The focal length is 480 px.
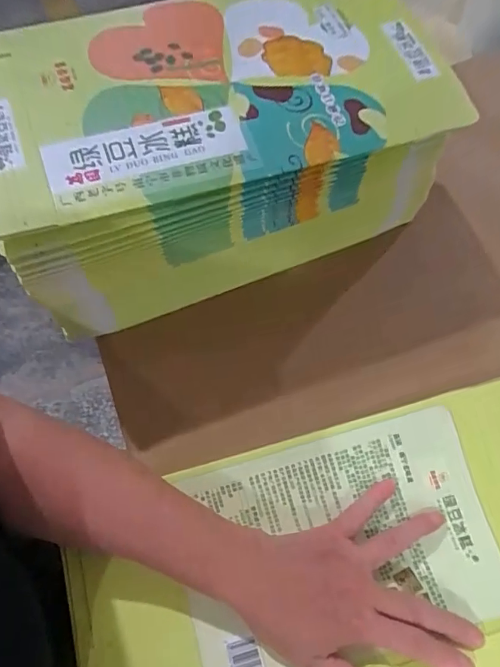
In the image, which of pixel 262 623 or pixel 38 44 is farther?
pixel 38 44

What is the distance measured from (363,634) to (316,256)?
33.7 cm

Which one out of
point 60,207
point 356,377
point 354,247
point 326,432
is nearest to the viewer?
point 60,207

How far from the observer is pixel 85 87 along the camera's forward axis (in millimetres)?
398

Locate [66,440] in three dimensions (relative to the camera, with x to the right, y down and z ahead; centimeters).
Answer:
(-13.3, 7.8, 32.9)

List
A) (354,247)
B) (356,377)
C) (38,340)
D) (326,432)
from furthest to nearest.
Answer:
1. (38,340)
2. (354,247)
3. (356,377)
4. (326,432)

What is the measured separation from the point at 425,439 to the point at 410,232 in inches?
9.94

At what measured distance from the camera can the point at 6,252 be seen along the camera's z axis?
1.080ft

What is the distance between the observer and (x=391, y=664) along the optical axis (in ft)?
1.038

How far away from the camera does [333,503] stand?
1.216 feet

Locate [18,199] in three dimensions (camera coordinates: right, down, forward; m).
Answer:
(-0.157, -0.088, 0.327)

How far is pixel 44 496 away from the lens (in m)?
0.309

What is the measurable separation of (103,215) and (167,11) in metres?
0.229

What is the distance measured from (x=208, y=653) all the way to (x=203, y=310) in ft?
0.989

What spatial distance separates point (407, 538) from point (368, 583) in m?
0.051

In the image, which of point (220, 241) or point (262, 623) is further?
point (220, 241)

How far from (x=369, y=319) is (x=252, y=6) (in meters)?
0.299

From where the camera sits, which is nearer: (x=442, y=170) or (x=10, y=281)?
(x=442, y=170)

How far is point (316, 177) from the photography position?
0.402 meters

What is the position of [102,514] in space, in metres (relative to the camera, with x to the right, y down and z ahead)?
(-0.105, 0.129, 0.318)

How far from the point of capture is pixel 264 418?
42.7 cm

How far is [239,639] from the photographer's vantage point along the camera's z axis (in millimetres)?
325

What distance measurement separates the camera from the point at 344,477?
0.376 metres
